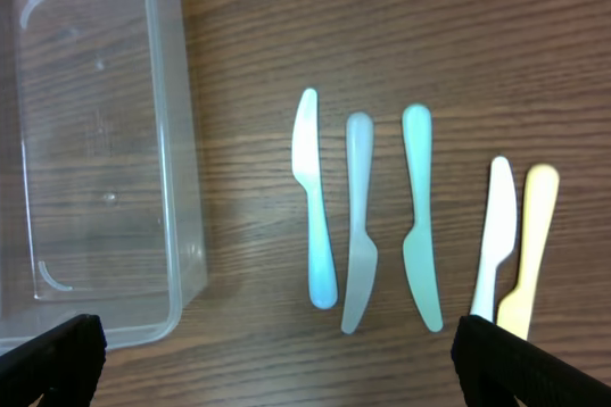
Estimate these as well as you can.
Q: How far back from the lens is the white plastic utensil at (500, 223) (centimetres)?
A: around 28.0 cm
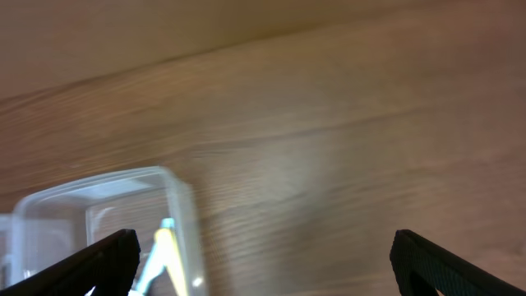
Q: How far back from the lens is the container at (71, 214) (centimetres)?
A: around 38.8 cm
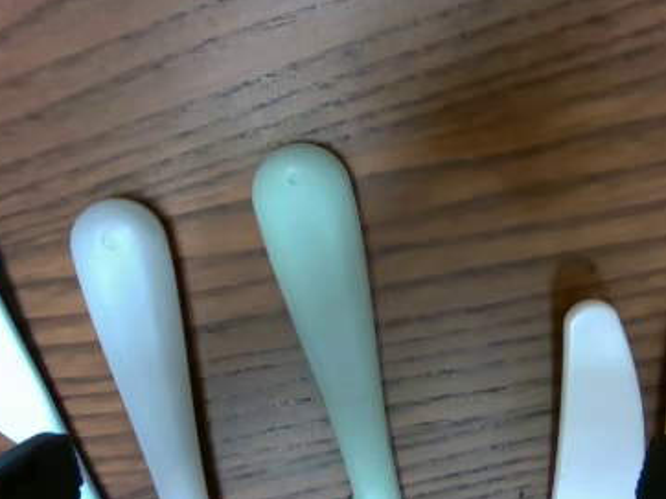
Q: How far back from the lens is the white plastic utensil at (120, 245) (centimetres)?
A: around 13.3 cm
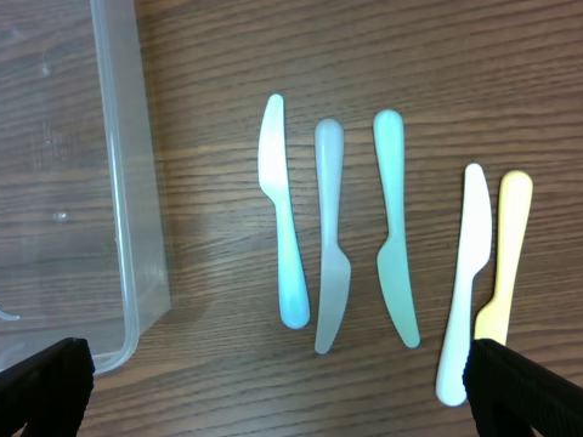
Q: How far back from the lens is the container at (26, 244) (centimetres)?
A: around 31.4 cm
